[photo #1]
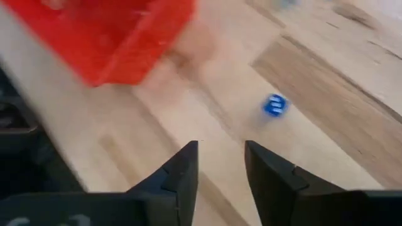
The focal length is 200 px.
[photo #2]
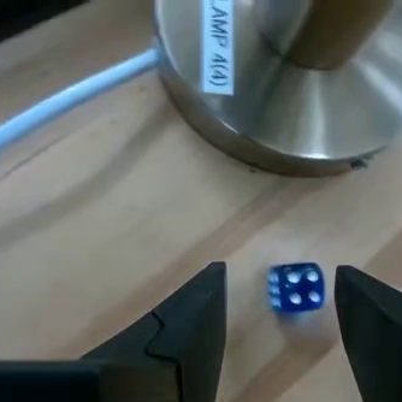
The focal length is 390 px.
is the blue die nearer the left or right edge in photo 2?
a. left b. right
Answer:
b
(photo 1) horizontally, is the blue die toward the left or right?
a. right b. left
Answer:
a
